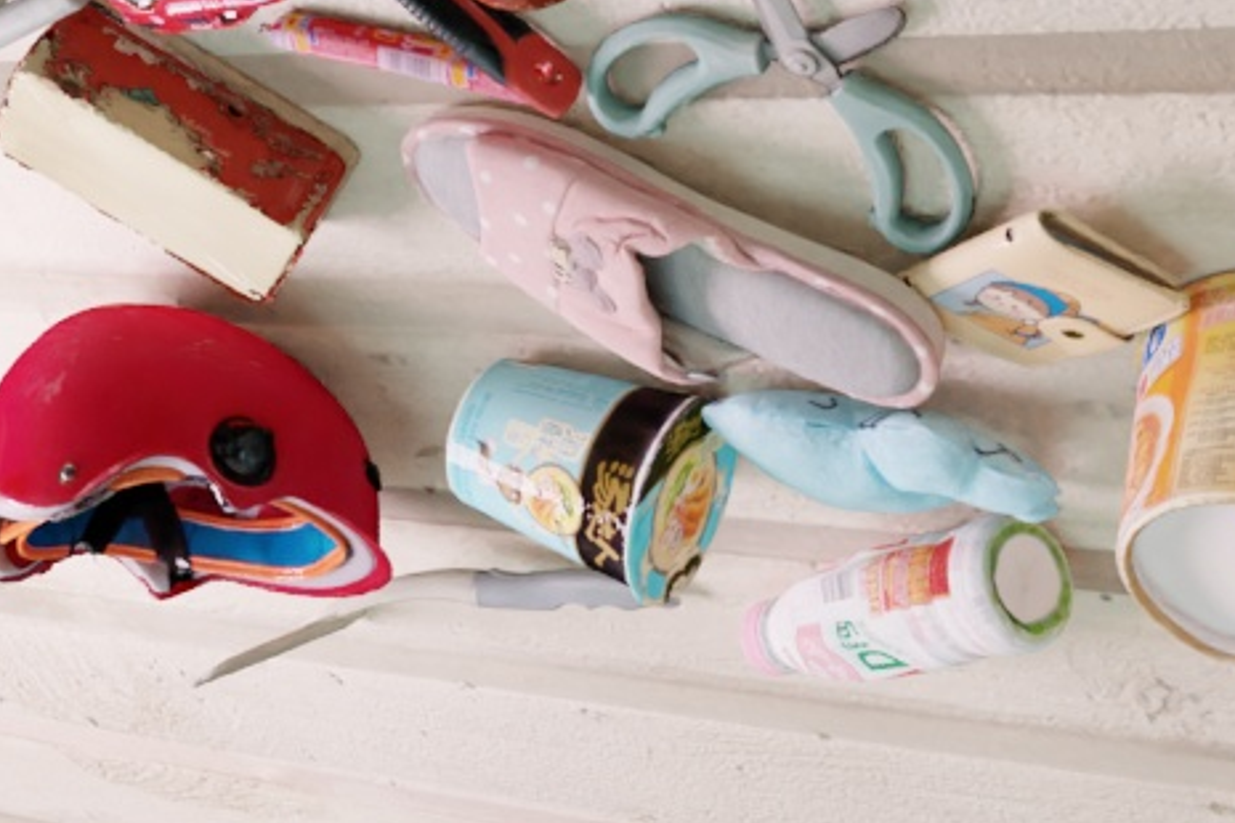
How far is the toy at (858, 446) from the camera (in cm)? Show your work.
Edge pixels: (705, 423), (1059, 491)
Actual size ≈ 17.1 cm
Size in pixels = √((1059 - 705)² + (491 - 423)²) = 360 px
Focal length ≈ 2440 px
Distance from the camera = focal length × actual size / size in pixels = 2440 × 17.1 / 360 = 115.9 cm
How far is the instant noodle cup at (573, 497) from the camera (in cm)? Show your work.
Edge pixels: (465, 388), (718, 528)
Actual size ≈ 14.6 cm
Size in pixels = √((718 - 465)² + (528 - 388)²) = 289 px
Distance from the camera = focal length × actual size / size in pixels = 2440 × 14.6 / 289 = 123.3 cm
